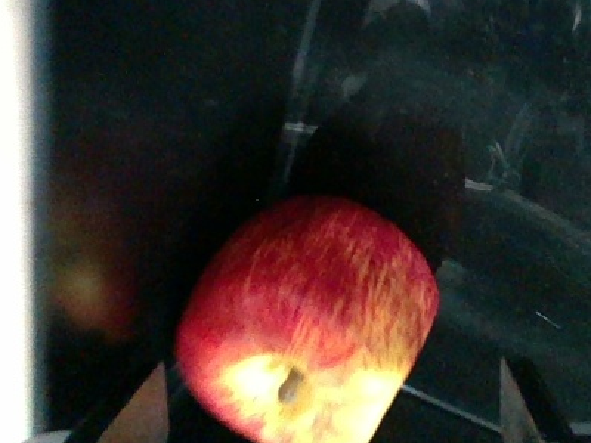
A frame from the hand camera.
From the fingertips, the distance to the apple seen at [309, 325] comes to 0.9 in.
